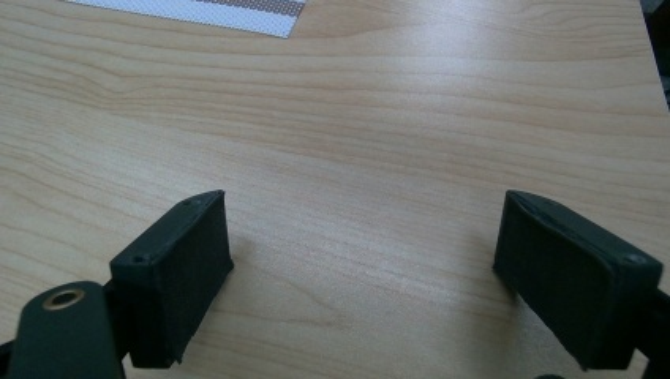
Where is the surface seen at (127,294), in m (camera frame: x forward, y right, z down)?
(0.061, -0.037, 0.019)

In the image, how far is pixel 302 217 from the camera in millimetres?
109

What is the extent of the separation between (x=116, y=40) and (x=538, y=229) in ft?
0.575

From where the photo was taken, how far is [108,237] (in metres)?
0.107

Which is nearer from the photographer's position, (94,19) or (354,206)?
(354,206)

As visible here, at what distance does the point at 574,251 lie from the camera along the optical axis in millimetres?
64

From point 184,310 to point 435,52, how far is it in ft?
0.437

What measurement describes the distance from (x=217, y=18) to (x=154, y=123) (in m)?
0.063

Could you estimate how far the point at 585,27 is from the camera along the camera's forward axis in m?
0.151

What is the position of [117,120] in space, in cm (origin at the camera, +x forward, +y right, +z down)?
(12.8, -8.1, -2.6)

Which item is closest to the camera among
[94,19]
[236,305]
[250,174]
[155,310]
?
[155,310]

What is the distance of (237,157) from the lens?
0.120 meters

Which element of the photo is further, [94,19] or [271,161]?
[94,19]

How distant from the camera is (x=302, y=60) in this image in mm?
142

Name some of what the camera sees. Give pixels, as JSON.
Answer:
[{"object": "striped placemat", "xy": [206, 15]}]

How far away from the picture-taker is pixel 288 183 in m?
0.115

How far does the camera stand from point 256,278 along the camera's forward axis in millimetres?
100

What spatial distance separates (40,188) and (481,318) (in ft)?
0.478
